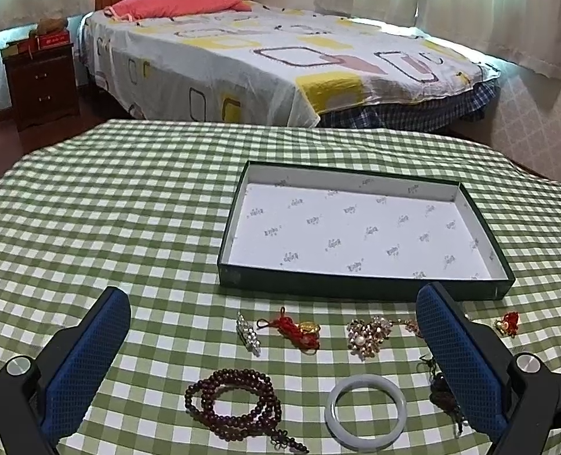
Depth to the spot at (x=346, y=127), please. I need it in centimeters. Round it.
Around 88 centimeters.

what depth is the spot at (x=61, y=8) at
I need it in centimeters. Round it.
Around 168 centimeters.

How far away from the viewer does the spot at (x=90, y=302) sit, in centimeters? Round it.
Around 33 centimeters.

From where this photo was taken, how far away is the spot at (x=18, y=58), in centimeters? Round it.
Around 147 centimeters.

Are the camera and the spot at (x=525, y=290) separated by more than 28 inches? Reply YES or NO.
NO.

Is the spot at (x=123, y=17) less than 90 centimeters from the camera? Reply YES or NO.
NO.

